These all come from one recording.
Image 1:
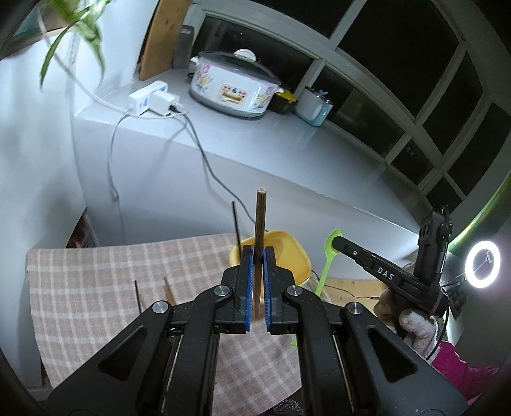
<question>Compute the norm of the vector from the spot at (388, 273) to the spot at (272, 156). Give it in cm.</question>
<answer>36.8 cm</answer>
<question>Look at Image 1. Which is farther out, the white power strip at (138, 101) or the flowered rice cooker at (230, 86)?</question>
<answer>the flowered rice cooker</answer>
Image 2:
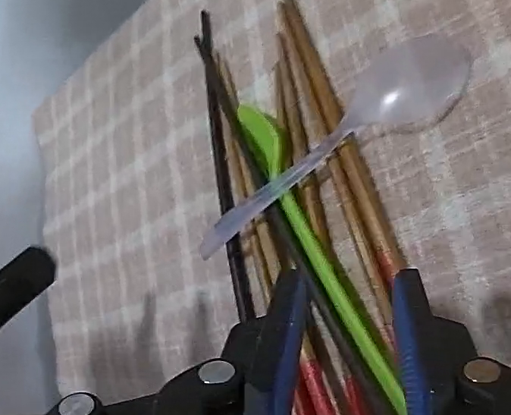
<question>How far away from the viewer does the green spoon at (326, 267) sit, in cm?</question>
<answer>19.9 cm</answer>
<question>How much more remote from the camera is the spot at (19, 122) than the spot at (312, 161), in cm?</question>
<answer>22.6 cm</answer>
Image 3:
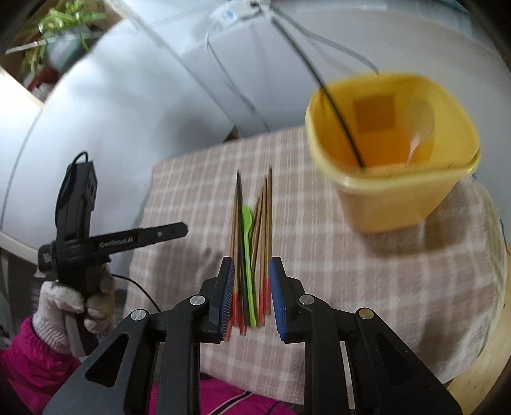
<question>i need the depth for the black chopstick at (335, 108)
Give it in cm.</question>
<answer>14.4 cm</answer>
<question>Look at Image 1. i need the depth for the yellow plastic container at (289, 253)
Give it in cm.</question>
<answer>38.0 cm</answer>
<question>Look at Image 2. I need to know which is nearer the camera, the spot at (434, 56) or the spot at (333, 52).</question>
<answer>the spot at (434, 56)</answer>
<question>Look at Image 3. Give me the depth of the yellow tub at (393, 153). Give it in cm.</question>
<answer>19.2 cm</answer>
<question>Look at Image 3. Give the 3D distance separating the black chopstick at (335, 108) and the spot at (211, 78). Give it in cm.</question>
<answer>42.0 cm</answer>
